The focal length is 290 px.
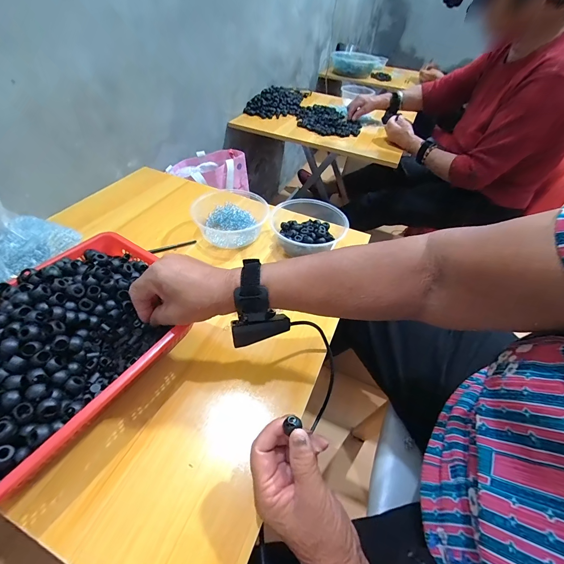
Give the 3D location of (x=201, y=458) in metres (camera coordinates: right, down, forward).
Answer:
(-0.086, 0.188, 0.306)

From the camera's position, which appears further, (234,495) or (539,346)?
(234,495)

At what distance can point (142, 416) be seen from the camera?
1.082ft

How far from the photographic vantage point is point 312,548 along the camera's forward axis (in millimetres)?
223

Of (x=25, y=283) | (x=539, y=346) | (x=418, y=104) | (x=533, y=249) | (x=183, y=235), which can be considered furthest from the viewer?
(x=418, y=104)

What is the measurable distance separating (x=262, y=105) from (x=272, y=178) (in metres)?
0.469

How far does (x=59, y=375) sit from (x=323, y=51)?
1.818 m

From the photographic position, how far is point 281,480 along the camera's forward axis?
0.257 m

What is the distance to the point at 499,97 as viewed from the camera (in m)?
0.755

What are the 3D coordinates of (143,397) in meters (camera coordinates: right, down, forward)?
(-0.168, 0.140, 0.346)

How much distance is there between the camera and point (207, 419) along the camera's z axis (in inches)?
13.11

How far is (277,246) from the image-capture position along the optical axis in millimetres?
549

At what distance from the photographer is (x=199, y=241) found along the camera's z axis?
0.544 metres

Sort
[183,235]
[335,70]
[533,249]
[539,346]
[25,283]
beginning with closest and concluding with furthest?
1. [533,249]
2. [539,346]
3. [25,283]
4. [183,235]
5. [335,70]

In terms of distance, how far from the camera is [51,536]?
0.255m

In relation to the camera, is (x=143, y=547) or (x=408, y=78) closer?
(x=143, y=547)

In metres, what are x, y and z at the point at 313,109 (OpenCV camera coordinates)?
(0.118, -0.651, 1.079)

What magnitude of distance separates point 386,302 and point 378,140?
86.7cm

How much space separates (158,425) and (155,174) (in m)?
0.575

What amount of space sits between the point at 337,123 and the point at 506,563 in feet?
3.653

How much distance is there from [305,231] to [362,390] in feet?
1.922

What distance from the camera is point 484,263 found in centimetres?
22.9

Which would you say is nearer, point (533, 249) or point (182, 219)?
point (533, 249)
